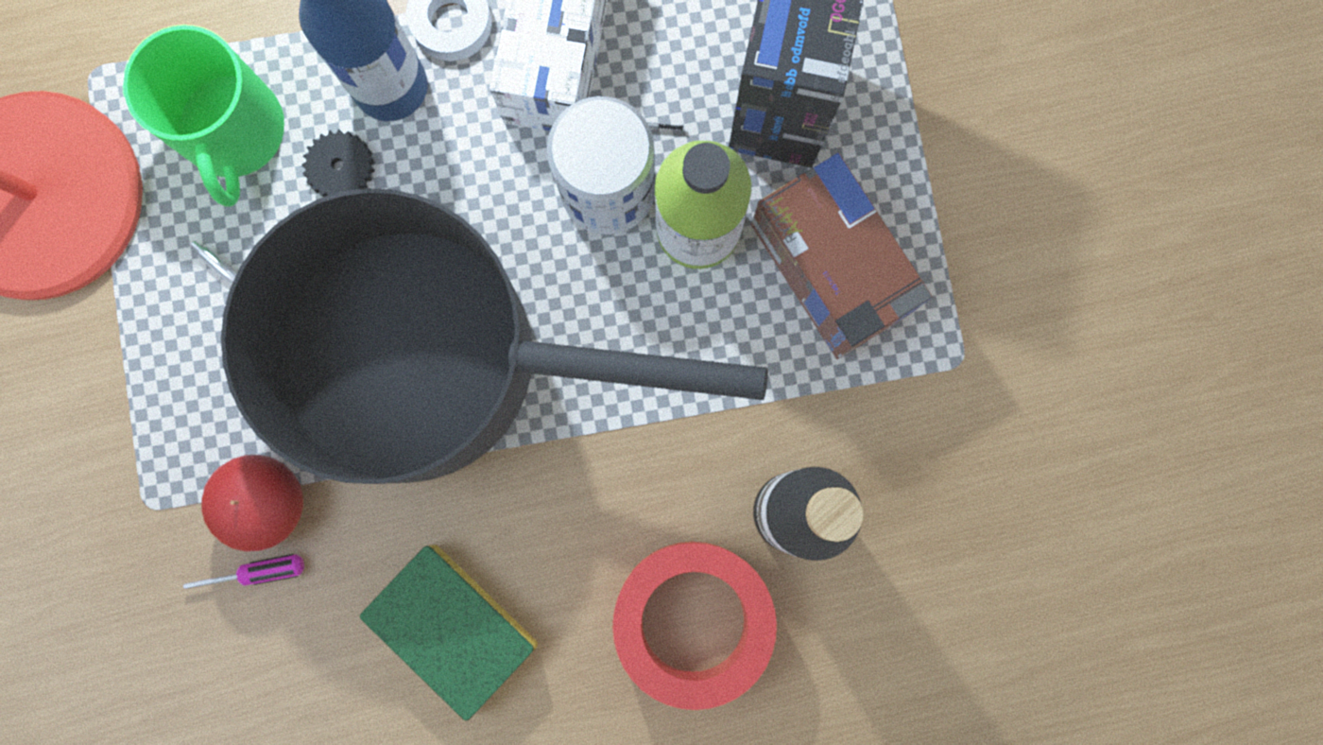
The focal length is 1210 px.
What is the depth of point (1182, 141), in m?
0.940
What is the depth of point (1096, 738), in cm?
89.0
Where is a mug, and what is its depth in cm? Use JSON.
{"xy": [195, 96], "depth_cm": 94.0}
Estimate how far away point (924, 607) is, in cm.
90.1
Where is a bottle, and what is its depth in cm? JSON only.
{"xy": [701, 203], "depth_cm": 78.6}
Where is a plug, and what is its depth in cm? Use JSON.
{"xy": [214, 262], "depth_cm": 91.8}
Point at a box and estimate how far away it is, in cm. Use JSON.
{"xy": [838, 255], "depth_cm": 85.2}
